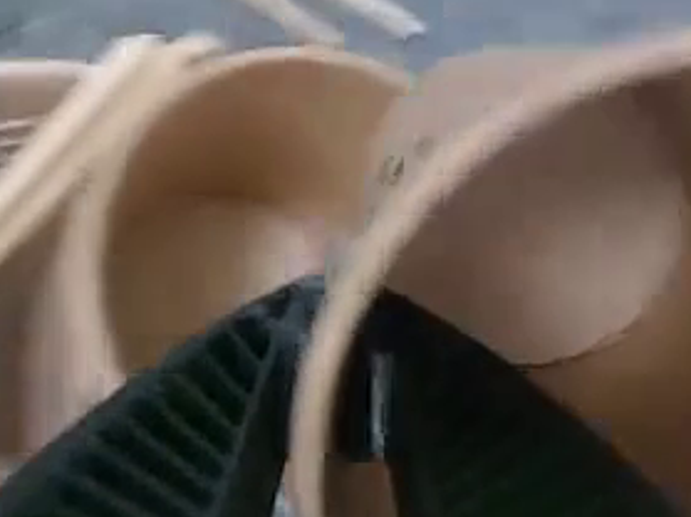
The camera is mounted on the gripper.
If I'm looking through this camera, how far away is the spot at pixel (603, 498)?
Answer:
10.0 centimeters.
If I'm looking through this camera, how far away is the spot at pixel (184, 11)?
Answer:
36.7 centimeters.
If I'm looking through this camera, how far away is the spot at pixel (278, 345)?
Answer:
12.5 centimeters.
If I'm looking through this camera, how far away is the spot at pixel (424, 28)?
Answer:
39.3 centimeters.
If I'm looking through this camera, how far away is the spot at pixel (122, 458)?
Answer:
10.4 centimeters.
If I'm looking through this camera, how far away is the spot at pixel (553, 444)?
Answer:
10.8 centimeters.
